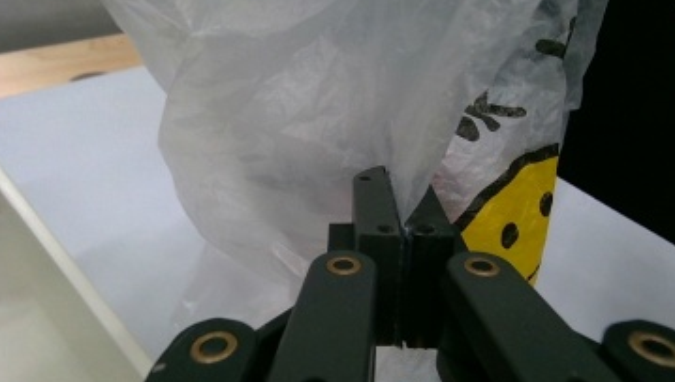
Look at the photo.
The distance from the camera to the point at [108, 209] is two hundred fifty-seven millimetres.
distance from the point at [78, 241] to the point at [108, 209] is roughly twenty-seven millimetres
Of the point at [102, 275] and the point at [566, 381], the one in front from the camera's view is the point at [566, 381].
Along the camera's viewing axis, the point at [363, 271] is seventy-three millimetres out.
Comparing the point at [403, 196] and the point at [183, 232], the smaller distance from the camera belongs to the point at [403, 196].
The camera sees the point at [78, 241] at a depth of two hundred thirty-seven millimetres.
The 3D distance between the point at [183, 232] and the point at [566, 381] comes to two hundred forty-two millimetres.
